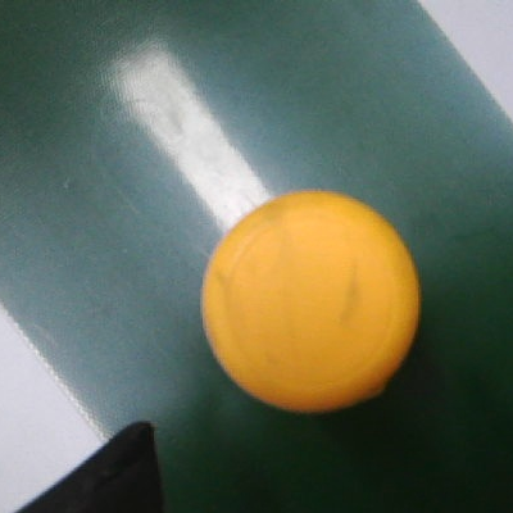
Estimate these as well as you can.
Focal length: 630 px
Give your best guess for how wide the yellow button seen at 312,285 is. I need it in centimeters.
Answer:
4.0 centimetres
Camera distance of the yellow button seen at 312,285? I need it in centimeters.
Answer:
11.3 centimetres
